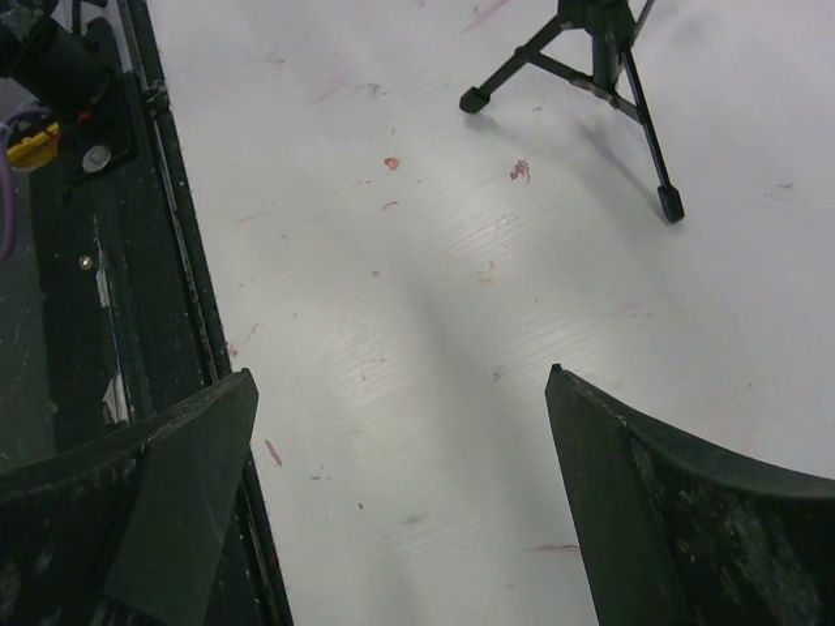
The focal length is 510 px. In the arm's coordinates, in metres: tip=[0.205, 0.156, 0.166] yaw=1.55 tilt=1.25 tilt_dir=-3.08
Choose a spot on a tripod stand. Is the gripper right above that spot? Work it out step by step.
Tripod stand: pixel (607, 20)
Spot straight below the gripper: (478, 445)
Gap right in the image ≈ 0.086 m
Gap up in the image ≈ 0.185 m
Image right, in the arm's axes = (cos(yaw), sin(yaw)) = (cos(1.55), sin(1.55)) = (0.021, 1.000)
Image up, in the arm's axes = (-sin(yaw), cos(yaw)) = (-1.000, 0.021)
Move = gap right · image right + gap up · image up = 0.086 · (0.021, 1.000) + 0.185 · (-1.000, 0.021) = (-0.183, 0.090) m
Goal = tip + move = (0.205, 0.156) + (-0.183, 0.090) = (0.022, 0.246) m
Length of the move = √((-0.183)² + 0.090²) = 0.204 m
Lined up (within 0.02 m)? 0.204 ≥ 0.02, so no
